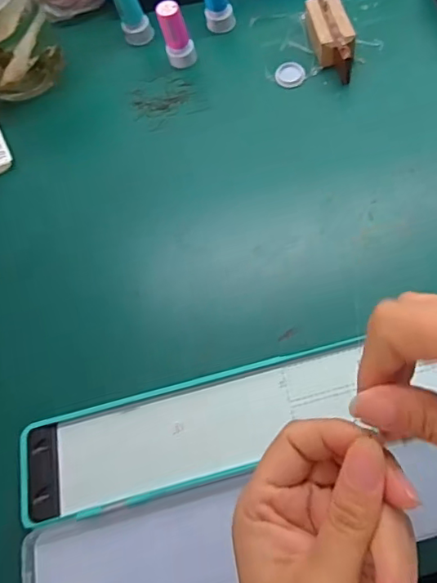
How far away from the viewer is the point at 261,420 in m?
0.346

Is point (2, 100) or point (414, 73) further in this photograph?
point (2, 100)

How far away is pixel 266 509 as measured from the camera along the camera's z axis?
0.247m

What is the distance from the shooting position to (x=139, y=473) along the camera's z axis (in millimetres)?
351

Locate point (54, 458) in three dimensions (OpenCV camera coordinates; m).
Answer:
(-0.095, 0.095, 0.363)

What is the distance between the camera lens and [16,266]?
42.6cm

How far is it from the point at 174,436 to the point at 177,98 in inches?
10.20

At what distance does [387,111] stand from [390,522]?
295 millimetres

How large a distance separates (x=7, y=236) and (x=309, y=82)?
26.4 centimetres

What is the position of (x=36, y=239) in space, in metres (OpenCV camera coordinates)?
(-0.135, -0.043, 0.427)

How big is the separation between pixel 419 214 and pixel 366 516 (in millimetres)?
220

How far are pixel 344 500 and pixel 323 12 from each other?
35.4cm

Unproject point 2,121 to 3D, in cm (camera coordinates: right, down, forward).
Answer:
(-17.7, -14.3, 45.2)

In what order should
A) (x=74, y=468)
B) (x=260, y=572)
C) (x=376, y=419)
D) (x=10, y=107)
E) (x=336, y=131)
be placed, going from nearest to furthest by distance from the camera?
1. (x=376, y=419)
2. (x=260, y=572)
3. (x=74, y=468)
4. (x=336, y=131)
5. (x=10, y=107)

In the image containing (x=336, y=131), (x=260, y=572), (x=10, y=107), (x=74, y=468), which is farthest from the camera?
(x=10, y=107)

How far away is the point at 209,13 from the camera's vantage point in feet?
1.422

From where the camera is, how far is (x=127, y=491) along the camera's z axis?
35.2 centimetres

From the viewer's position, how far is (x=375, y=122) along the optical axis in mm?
394

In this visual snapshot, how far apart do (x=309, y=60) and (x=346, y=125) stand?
2.88 inches

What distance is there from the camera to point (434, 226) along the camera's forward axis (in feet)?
1.182

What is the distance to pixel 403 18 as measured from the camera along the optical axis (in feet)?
1.369

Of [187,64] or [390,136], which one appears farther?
[187,64]
